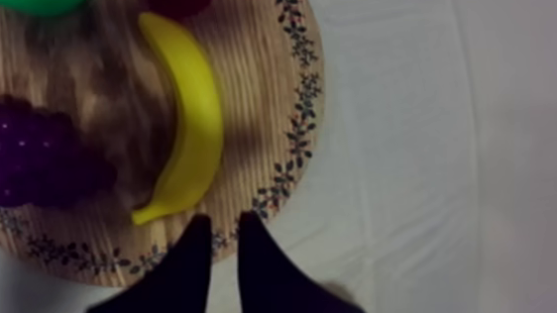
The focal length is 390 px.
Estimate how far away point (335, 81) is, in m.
0.318
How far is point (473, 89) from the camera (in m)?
0.391
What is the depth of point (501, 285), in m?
0.419
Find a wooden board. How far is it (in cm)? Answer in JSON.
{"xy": [72, 61], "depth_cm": 24.3}
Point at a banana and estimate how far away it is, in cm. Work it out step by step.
Position in the image: (192, 164)
Endpoints: (176, 212), (183, 26)
Size in the image = sqrt((183 - 176)^2 + (212 - 26)^2) = 186 px
Actual size: about 12.6 cm
Distance from the camera = focal length * actual size / size in the image = 390 * 12.6 / 186 = 26.4 cm
